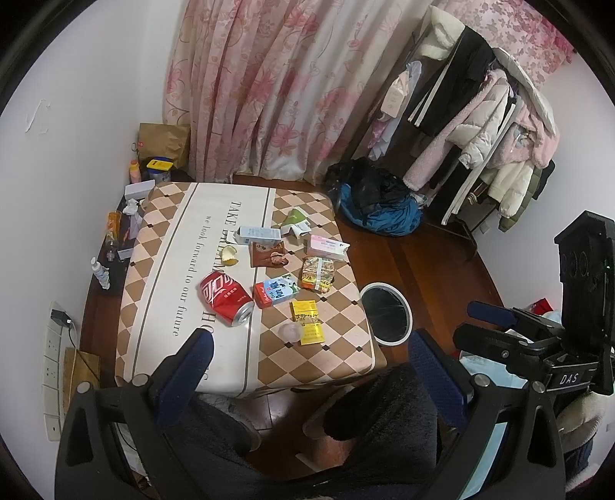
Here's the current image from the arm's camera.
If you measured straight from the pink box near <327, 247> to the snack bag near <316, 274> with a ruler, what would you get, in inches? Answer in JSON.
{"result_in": 3}
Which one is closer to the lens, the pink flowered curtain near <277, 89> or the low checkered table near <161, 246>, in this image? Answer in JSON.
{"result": "low checkered table"}
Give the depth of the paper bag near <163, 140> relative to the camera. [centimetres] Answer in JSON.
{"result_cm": 94}
